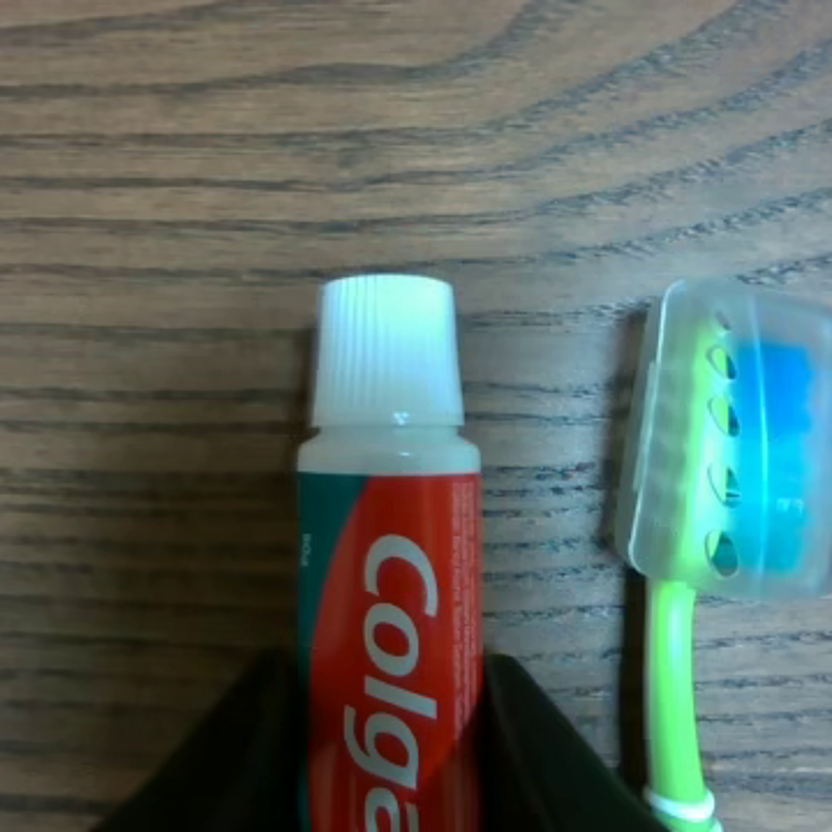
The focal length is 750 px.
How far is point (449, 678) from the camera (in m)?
0.08
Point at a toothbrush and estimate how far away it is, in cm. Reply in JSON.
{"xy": [731, 495], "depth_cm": 8.5}
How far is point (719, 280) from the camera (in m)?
0.10
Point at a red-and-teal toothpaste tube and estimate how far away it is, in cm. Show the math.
Position in the image: (387, 463)
Opposite edges: (299, 553), (479, 553)
Apparent span = 479 - 299 = 180 px
Actual span ≈ 2.0 cm
Depth = focal length * actual span / apparent span = 750 * 2.0 / 180 = 8.3 cm
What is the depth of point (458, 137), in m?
0.11
